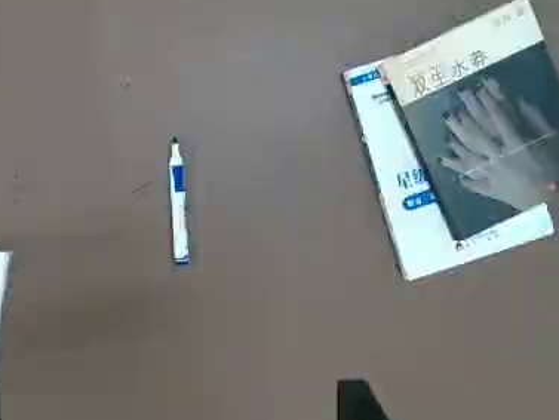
Prompt: Camera-to-surface at (289, 71) range? No need to be exact.
Response: 62 centimeters.

Prompt: Tell me the distance from the viewpoint to the surface at (417, 33). No need to be exact.
Response: 64 centimeters.

Prompt: The surface at (417, 33) to the surface at (285, 88), how far? No need to be exact.
Response: 16 centimeters.

Prompt: Determine whether the surface at (171, 128) is located at a distance greater than 100 centimeters from the camera.
Response: No.

Prompt: Camera distance of the surface at (43, 117)? No need to be exact.
Response: 58 centimeters.

Prompt: If you stretched a string from the surface at (289, 71) straight to the surface at (43, 117), how long would it be? No need to be exact.
Response: 27 centimeters.

Prompt: How much distance separates the camera from the surface at (407, 263)? No need to be exact.
Response: 66 centimeters.

